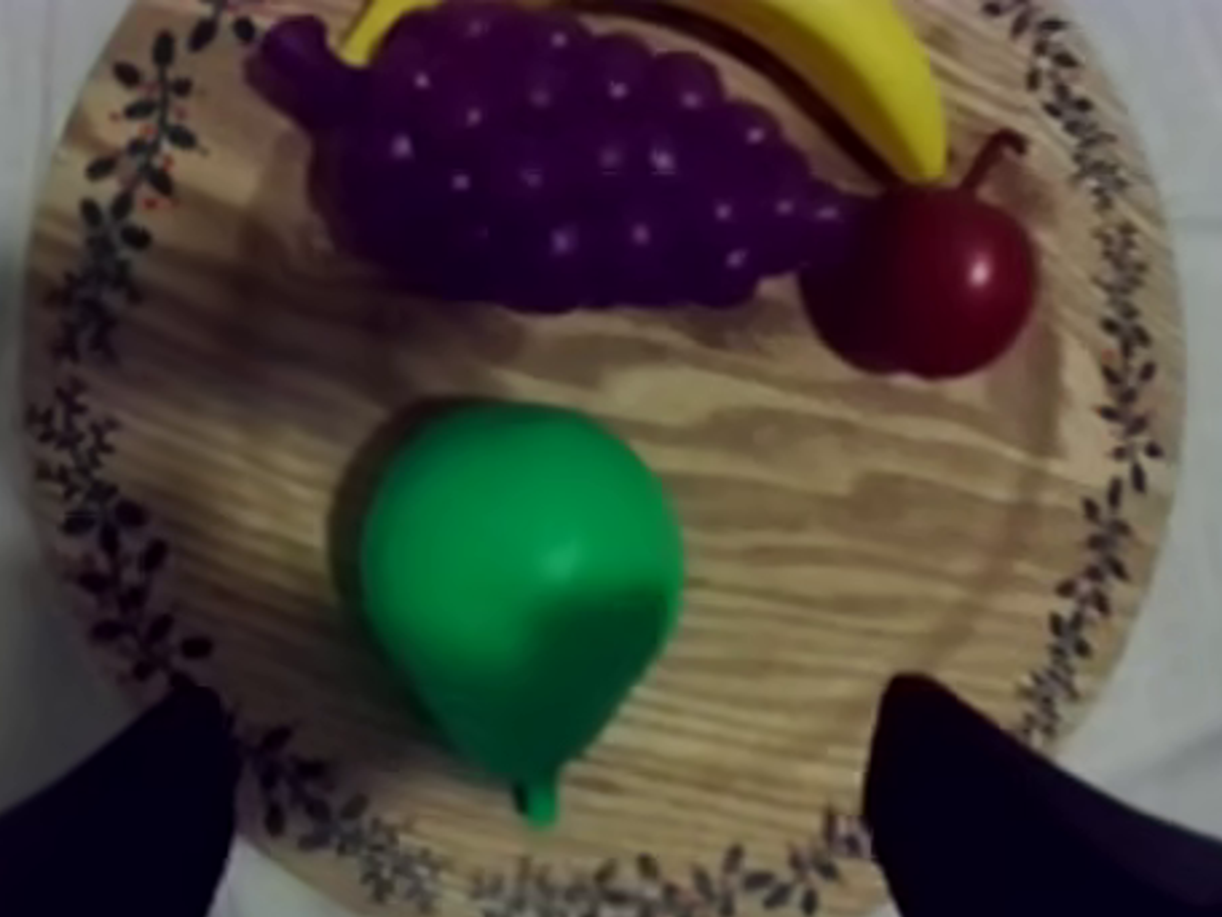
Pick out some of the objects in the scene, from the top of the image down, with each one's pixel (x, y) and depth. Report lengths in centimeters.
1. yellow toy banana: [861, 57]; 22.8 cm
2. purple toy grapes: [539, 162]; 20.0 cm
3. red toy cherry: [939, 282]; 22.4 cm
4. green toy pear: [521, 567]; 19.7 cm

